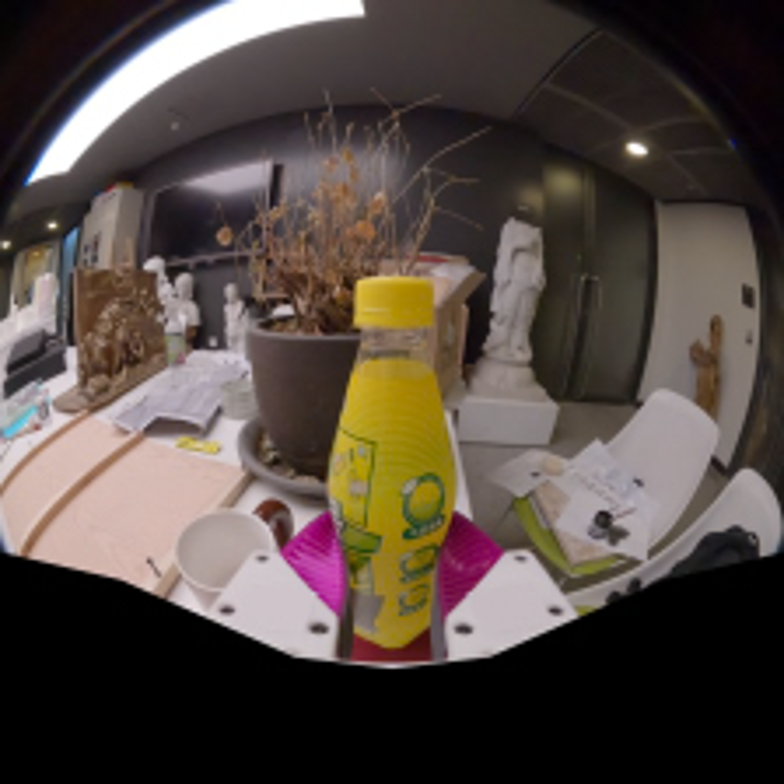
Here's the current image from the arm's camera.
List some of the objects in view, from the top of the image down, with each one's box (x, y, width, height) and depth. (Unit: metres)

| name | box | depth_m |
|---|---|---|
| black television | [147, 161, 126, 101] | 2.084 |
| white statue | [469, 217, 77, 182] | 2.057 |
| cardboard box | [413, 252, 73, 147] | 0.647 |
| white statue | [164, 273, 36, 77] | 2.216 |
| white statue | [224, 284, 24, 70] | 2.235 |
| dark gray plant pot | [245, 326, 115, 154] | 0.329 |
| white cup | [175, 511, 101, 98] | 0.199 |

